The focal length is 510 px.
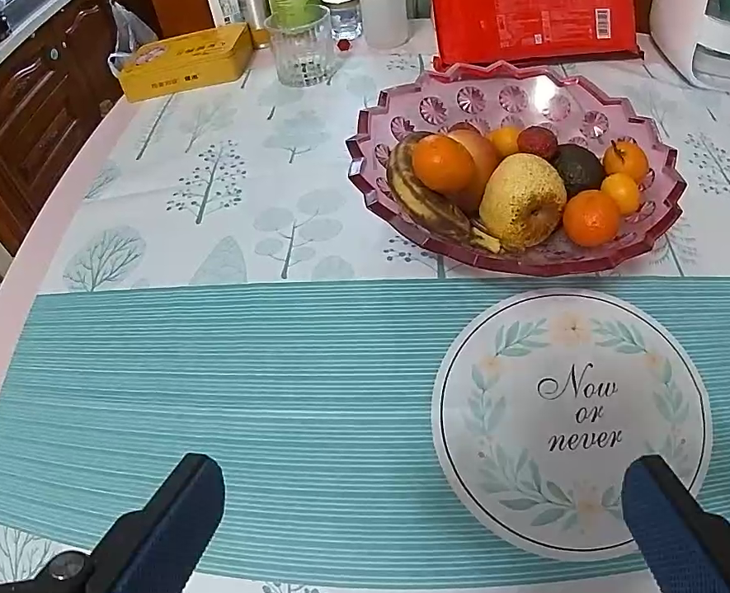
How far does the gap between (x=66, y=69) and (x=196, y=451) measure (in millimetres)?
1617

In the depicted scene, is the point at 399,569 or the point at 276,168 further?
the point at 276,168

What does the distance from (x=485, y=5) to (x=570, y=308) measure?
0.381 metres

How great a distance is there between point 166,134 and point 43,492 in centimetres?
43.5

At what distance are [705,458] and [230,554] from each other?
0.327m

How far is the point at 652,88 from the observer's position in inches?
21.26

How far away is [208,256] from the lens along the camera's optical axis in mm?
441

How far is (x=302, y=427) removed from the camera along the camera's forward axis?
336 mm

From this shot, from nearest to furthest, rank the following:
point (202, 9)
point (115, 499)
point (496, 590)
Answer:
point (496, 590) → point (115, 499) → point (202, 9)

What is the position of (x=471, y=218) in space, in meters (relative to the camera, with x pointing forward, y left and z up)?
(0.381, -0.081, 0.061)

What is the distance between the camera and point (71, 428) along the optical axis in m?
0.354

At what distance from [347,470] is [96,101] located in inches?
70.07

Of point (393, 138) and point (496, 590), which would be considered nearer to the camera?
point (496, 590)

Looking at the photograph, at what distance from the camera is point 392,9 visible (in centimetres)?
59.8

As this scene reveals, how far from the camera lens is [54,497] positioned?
1.048 feet

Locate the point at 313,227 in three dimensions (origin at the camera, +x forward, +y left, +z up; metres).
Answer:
(0.446, 0.046, 0.061)

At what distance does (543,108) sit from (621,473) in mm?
350

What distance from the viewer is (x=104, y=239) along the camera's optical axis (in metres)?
0.479

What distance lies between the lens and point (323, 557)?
0.925 feet

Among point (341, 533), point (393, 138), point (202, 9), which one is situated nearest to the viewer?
point (341, 533)

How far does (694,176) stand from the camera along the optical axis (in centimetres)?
43.8

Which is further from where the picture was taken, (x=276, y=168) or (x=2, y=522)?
(x=276, y=168)

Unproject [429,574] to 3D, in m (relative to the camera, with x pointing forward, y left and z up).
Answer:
(0.268, -0.035, -0.165)
